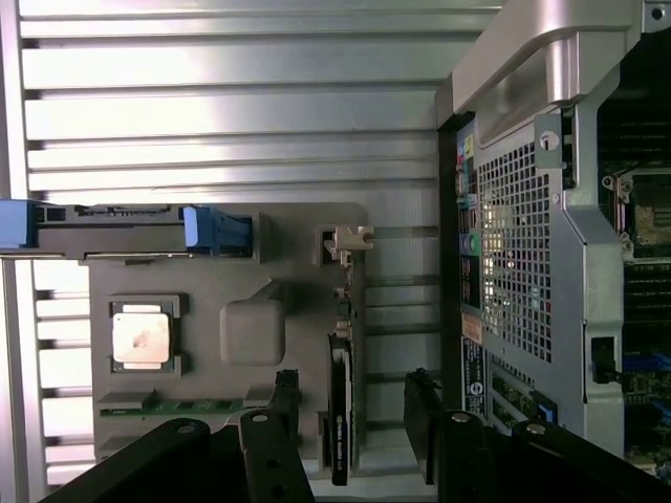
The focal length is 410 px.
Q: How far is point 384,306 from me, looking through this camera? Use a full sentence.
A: Seen from the camera, point 384,306 lies at a depth of 13.4 inches.
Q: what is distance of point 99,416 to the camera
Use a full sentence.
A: Measured from the camera, point 99,416 is 11.9 inches away.
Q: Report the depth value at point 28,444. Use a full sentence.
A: Looking through the camera, point 28,444 is about 13.1 inches away.
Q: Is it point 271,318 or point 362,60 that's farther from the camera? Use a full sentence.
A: Between point 271,318 and point 362,60, the one lying at greater depth is point 362,60.
